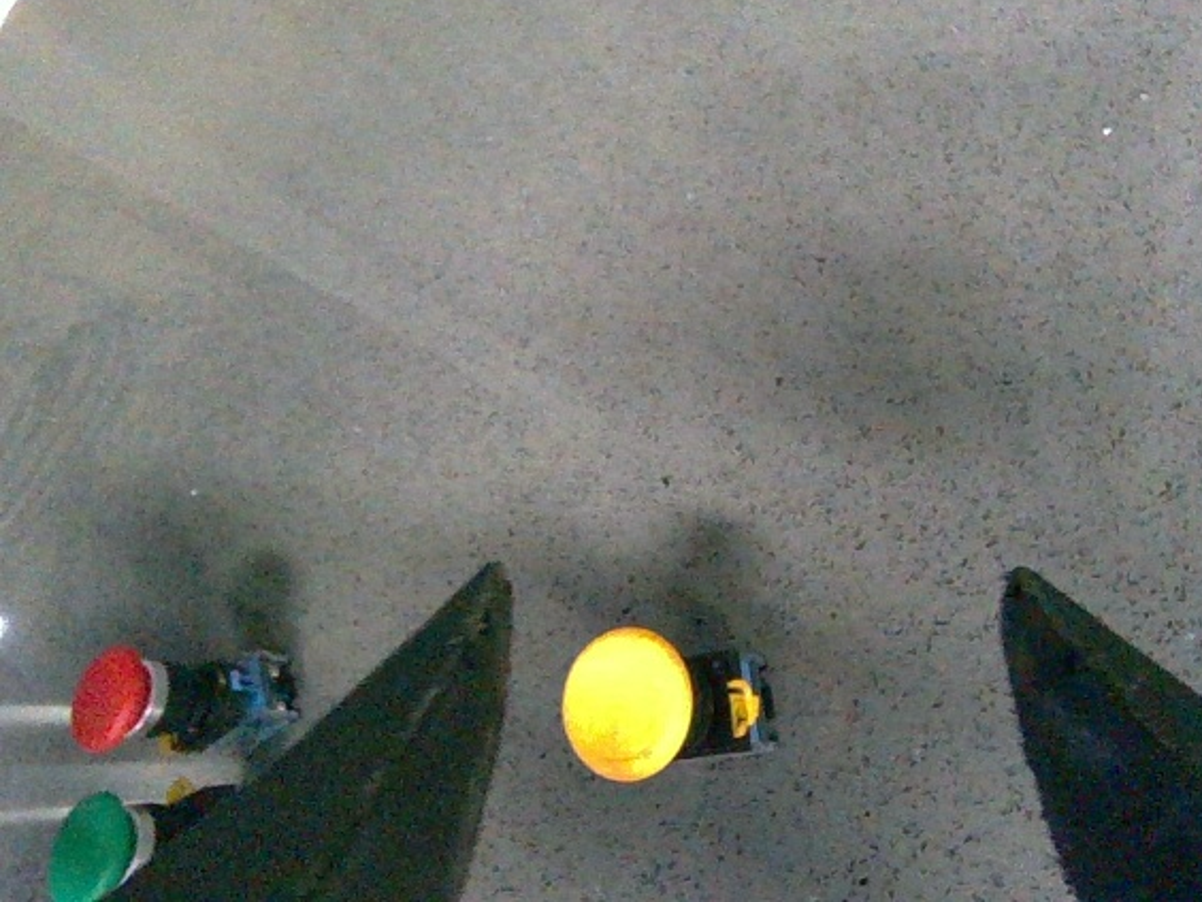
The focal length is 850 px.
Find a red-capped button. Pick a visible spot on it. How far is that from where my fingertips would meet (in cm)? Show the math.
Where the fingertips would meet: at (749, 591), depth ≈ 10.0 cm
Red-capped button: at (111, 700), depth ≈ 32.5 cm
Ahead = object depth − fingertip depth = 32.5 − 10.0 = 22.5 cm
Right of the fingertips ≈ -22.9 cm
Down from the fingertips ≈ 9.4 cm
Straight-line distance = √(ahead² + right² + down²) = √(22.5² + (-22.9)² + 9.4²) = 33.5 cm
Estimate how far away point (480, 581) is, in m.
0.099
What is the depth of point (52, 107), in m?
0.691
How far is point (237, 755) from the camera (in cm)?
35.8
